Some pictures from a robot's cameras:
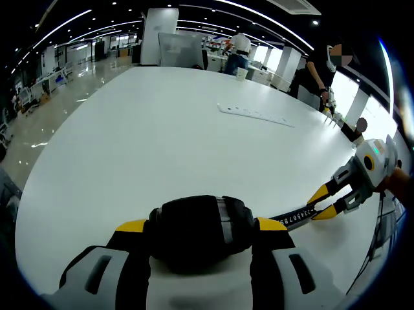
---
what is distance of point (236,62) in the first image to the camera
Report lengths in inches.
79.8 in
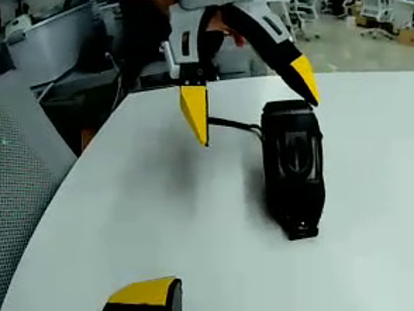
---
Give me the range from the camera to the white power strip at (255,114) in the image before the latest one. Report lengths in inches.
16.2 in
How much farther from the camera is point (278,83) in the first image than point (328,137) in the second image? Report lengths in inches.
161.0 in
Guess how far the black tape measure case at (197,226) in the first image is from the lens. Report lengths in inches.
2.8 in
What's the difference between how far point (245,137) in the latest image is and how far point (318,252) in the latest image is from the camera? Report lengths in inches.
6.6 in
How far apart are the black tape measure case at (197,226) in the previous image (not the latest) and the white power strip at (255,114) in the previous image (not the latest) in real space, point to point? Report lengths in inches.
16.6 in
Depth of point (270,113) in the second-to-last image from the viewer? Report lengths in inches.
18.0 in
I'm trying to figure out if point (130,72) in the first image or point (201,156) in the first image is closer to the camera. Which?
point (201,156) in the first image
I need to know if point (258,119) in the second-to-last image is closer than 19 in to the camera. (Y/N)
Y
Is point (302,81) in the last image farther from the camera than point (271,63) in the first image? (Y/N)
N
